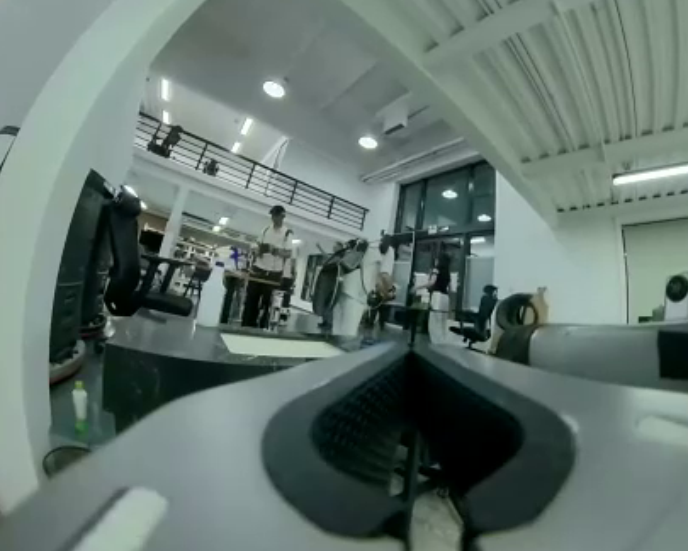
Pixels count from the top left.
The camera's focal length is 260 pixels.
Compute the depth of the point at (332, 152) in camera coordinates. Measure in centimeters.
~683.1 centimeters
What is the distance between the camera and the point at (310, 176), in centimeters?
~681.5 centimeters
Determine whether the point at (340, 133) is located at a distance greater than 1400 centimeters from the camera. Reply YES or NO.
NO
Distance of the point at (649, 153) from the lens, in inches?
~45.9 inches
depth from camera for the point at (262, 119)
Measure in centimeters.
~591.9 centimeters
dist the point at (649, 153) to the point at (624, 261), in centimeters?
~210.0 centimeters
